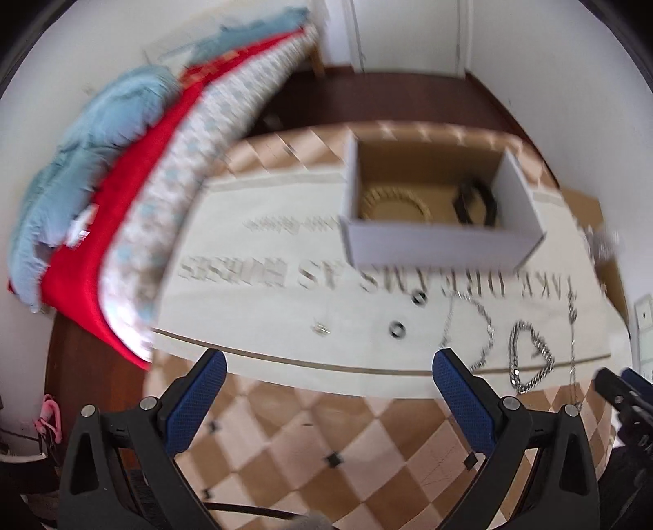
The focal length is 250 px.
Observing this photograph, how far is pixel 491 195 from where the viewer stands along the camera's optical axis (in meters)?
0.234

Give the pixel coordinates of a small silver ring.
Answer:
(320,327)

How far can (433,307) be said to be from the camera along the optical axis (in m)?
0.213

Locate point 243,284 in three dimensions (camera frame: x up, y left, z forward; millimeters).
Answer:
(-8, 90, 256)

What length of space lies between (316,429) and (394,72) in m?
2.233

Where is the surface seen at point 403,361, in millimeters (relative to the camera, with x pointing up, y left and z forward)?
(-71, -63, 197)

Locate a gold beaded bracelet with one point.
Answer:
(394, 202)

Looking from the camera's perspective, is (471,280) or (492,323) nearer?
(492,323)

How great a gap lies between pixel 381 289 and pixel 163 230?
362mm

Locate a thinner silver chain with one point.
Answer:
(469, 330)

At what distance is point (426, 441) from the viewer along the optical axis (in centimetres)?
16.2

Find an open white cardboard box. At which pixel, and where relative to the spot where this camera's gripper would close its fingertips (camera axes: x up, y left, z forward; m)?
(441,243), offset (0.062, -0.091, 0.055)

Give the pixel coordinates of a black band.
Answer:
[476,202]

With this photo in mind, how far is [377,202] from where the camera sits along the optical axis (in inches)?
10.72

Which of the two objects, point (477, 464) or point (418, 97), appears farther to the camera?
point (418, 97)

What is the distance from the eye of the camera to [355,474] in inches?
6.24

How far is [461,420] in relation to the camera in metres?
0.074

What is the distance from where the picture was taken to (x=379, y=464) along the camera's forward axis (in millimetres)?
160

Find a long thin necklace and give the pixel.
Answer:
(574,347)

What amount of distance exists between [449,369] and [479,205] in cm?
24.0

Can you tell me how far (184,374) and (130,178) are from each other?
0.400 m

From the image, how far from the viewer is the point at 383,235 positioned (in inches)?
7.43

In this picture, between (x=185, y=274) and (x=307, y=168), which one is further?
(x=307, y=168)
